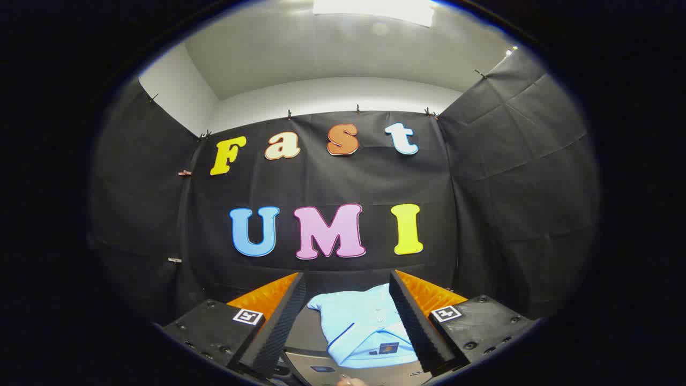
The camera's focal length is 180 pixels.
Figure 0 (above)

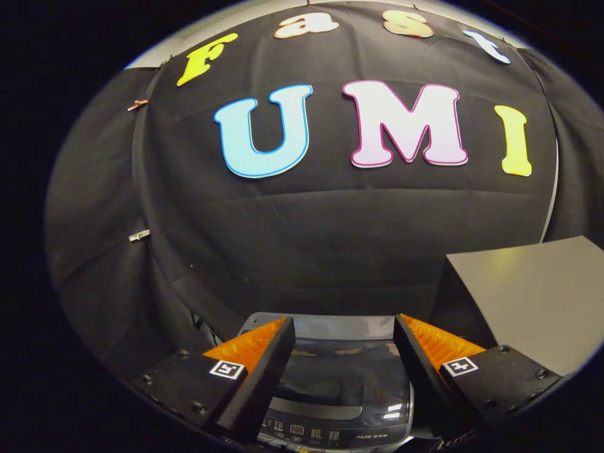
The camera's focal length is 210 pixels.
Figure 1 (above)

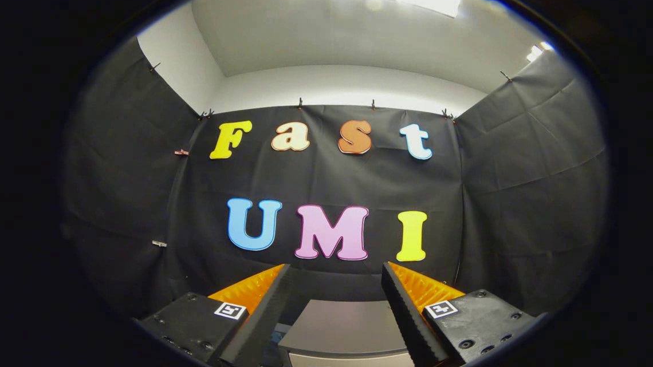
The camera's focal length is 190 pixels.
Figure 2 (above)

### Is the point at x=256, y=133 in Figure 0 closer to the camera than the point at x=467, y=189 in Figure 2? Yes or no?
No.

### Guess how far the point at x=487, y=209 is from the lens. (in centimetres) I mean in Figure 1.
46.1 cm.

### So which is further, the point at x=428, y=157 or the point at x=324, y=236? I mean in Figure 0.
The point at x=428, y=157.

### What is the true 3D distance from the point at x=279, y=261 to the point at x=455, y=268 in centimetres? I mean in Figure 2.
93.8 cm.

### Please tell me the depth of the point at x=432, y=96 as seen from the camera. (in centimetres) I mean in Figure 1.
38.6 cm.

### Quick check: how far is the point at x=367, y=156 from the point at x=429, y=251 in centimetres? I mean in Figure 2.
68.3 cm.

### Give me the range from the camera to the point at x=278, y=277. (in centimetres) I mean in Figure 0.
78.1 cm.

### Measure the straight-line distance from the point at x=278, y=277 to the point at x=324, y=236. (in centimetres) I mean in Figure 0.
35.6 cm.

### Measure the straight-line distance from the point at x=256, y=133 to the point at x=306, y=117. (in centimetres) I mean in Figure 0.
38.5 cm.

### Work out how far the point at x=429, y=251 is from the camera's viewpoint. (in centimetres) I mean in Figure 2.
79.6 cm.

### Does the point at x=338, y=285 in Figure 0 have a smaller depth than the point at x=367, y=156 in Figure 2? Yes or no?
Yes.

